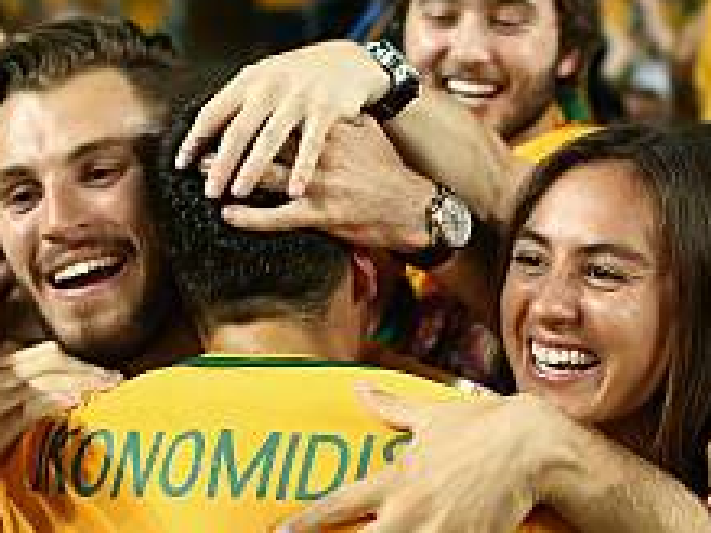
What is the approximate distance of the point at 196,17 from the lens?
13.0m

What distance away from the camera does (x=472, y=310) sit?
3026 mm

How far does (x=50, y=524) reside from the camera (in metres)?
2.03

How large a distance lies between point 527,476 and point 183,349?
0.58 m

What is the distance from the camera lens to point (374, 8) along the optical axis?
15.2 ft

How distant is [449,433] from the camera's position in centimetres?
198

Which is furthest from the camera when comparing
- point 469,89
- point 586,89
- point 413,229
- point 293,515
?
point 586,89

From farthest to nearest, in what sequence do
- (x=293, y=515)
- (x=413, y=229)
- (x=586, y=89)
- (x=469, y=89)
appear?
(x=586, y=89), (x=469, y=89), (x=413, y=229), (x=293, y=515)

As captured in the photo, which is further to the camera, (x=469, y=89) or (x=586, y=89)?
(x=586, y=89)

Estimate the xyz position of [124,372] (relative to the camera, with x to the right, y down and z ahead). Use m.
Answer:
(-0.29, 0.13, 2.45)

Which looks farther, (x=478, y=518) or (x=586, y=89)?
(x=586, y=89)

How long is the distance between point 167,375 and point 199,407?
8 cm

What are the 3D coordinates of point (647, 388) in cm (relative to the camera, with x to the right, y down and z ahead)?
(38, 16, 261)

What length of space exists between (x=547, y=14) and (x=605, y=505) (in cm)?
182

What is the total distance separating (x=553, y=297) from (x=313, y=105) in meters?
0.45

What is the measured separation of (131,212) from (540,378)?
59cm

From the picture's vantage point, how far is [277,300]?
83.4 inches

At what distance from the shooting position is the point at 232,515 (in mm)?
1941

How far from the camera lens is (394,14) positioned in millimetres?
4056

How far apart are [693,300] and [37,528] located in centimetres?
94

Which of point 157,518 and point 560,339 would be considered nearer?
point 157,518

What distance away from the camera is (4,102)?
2.47m

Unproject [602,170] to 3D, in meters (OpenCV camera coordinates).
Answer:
(0.32, -0.12, 2.59)
